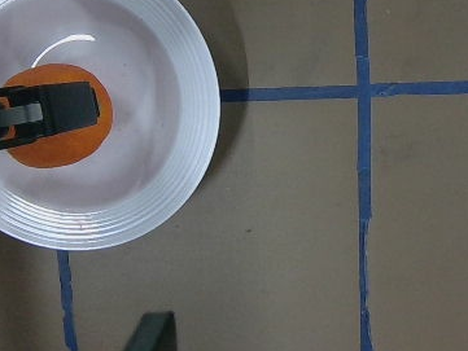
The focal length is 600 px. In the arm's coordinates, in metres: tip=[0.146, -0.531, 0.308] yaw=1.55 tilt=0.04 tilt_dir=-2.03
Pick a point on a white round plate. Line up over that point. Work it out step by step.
White round plate: at (82, 8)
Going straight down, the gripper lands at: (343, 149)
Error right in the image ≈ -0.189 m
Error up in the image ≈ 0.111 m
Image right, in the arm's axes = (cos(yaw), sin(yaw)) = (cos(1.55), sin(1.55)) = (0.021, 1.000)
Image up, in the arm's axes = (-sin(yaw), cos(yaw)) = (-1.000, 0.021)
Move = error right × image right + error up × image up = -0.189 × (0.021, 1.000) + 0.111 × (-1.000, 0.021) = (-0.115, -0.187) m
New position = tip + move = (0.146, -0.531) + (-0.115, -0.187) = (0.031, -0.718) m
Length of the move = √((-0.115)² + (-0.187)²) = 0.220 m
Lined up before moving (within 0.02 m)? 0.220 ≥ 0.02, so no
